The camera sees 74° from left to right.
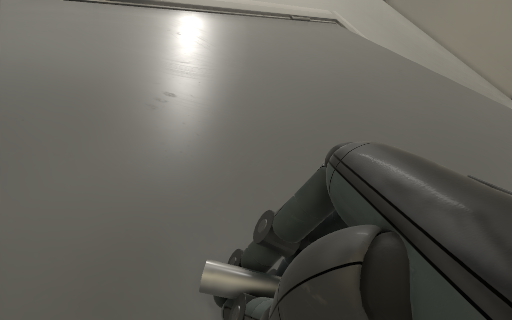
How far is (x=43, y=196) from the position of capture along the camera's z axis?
0.830 feet

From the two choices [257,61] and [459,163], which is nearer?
[459,163]

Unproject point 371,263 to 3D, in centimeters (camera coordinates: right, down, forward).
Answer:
(2.8, 2.5, 8.4)

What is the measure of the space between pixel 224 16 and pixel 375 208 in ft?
2.762

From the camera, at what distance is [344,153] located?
13.0cm

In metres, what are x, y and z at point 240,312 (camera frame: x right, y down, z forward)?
(-0.007, 0.069, 0.156)

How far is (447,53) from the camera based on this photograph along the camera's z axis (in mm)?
1646

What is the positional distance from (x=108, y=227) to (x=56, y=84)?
221 millimetres

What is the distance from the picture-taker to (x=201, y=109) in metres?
0.428

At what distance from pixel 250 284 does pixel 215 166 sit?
0.607 ft

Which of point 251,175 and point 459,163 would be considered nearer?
point 251,175

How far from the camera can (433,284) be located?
0.224 ft

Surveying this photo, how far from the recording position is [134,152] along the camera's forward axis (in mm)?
323

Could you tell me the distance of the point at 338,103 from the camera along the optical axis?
579 millimetres

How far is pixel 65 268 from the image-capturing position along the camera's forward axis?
0.213 meters

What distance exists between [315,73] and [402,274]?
2.092ft

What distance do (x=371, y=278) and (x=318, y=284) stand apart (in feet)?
0.048

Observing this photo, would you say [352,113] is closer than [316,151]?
No

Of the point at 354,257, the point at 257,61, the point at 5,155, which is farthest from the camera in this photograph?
the point at 257,61

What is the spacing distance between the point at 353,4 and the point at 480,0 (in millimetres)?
594

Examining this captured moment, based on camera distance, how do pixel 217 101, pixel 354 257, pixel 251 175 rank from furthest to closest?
1. pixel 217 101
2. pixel 251 175
3. pixel 354 257

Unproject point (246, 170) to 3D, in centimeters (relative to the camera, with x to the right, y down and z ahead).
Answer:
(-1.0, 1.1, 35.0)

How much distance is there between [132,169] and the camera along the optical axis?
304mm
